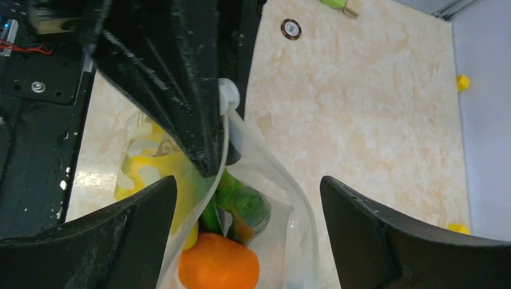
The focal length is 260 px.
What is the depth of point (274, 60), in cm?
43.6
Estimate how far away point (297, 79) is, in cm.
44.5
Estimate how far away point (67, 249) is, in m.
0.061
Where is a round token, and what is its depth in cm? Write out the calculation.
Location: (291, 28)
Edge pixels: (291, 19), (291, 40)
Size in the image = 40 - 19 = 21 px
True size ~ 3.9 cm
Distance from the camera = focal length * true size / size in the image = 260 * 3.9 / 21 = 48.3 cm
